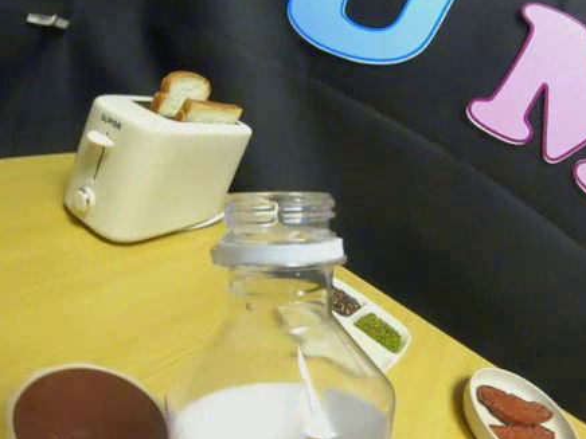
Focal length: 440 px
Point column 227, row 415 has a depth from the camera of 0.090 m.
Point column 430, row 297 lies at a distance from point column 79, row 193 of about 0.580 m.
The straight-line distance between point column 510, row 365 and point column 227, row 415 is 0.753 m.
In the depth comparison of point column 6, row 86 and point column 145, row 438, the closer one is point column 145, row 438.
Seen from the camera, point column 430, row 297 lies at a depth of 0.725 m.
